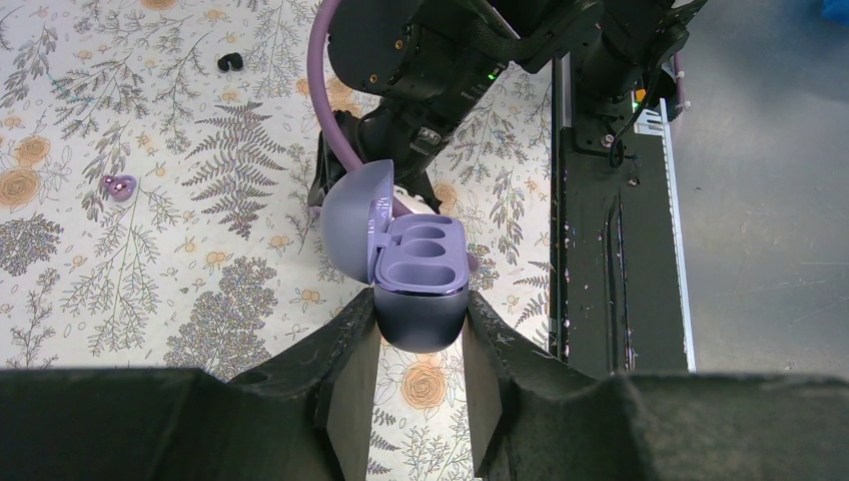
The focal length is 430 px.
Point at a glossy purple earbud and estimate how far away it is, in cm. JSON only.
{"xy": [119, 184], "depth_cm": 40.5}
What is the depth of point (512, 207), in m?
0.450
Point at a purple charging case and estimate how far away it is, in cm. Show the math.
Position in the image: (401, 255)
Edge pixels: (347, 173), (459, 332)
Size in pixels = √((459 − 347)² + (332 − 173)²) = 194 px
Actual size ≈ 5.8 cm
Depth = focal length × actual size / size in pixels = 430 × 5.8 / 194 = 12.9 cm
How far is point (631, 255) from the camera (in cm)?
44.1
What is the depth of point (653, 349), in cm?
41.0
